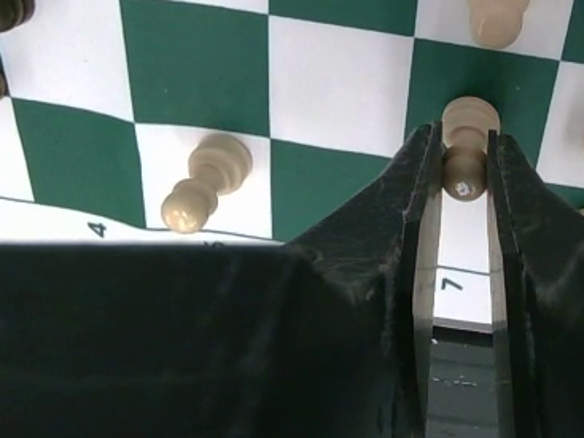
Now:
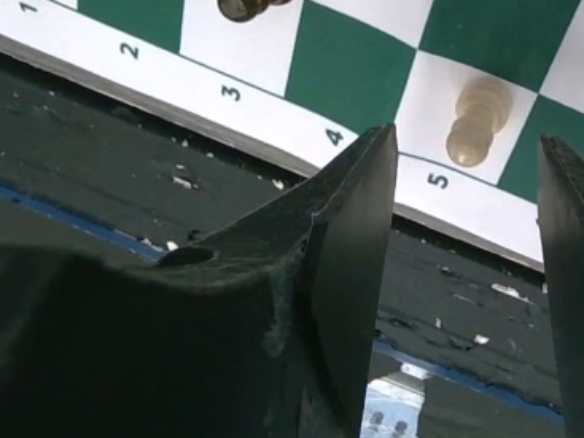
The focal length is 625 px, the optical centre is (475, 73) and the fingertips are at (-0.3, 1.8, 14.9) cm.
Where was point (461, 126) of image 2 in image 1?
[177, 192]
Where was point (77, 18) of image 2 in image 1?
out of view
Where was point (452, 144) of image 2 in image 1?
[168, 213]
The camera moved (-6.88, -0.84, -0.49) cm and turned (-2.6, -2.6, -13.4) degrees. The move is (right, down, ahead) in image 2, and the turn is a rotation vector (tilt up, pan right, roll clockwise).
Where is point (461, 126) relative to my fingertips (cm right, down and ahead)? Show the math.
Match in image 1: (177, 192)
Lens distortion: small
Without the rotation = (177, 192) rotated by (2.6, 2.6, 13.4) degrees = (197, 94)
Parallax in x = 197 - 461 = -264 px
Pixels from centre = 197 - 475 = -278 px
Depth = (focal length * move right - pixels from centre * move ahead) / parallax = (625 * (-6.88) - (-278) * (-0.49)) / (-264) = (-4300 - 136.22) / (-264) = -4436.22 / (-264) = 16.8 cm
Right of the camera = (x - centre x) * depth / focal length = (461 - 475) * 16.8 / 625 = -0.4 cm
Down from the camera = (y - centre y) * depth / focal length = (126 - 73) * 16.8 / 625 = 1.4 cm
Offset = (right, down, depth) - fingertips = (-0.4, 1.4, 16.8) - (-0.3, 1.8, 14.9) = (-0.1, -0.4, 1.9) cm
Is that point where the fingertips would close? maybe
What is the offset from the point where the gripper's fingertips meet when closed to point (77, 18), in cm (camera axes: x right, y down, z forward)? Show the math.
Match in image 1: out of view, so can't triangulate
Estimated depth ~ 20.2 cm
Right of the camera = (x - centre x) * depth / focal length = (77 - 475) * 20.2 / 625 = -12.9 cm
Down from the camera = (y - centre y) * depth / focal length = (18 - 73) * 20.2 / 625 = -1.8 cm
Offset = (right, down, depth) - fingertips = (-12.9, -1.8, 20.2) - (-0.3, 1.8, 14.9) = (-12.6, -3.6, 5.3) cm
Is that point where the fingertips would close? no
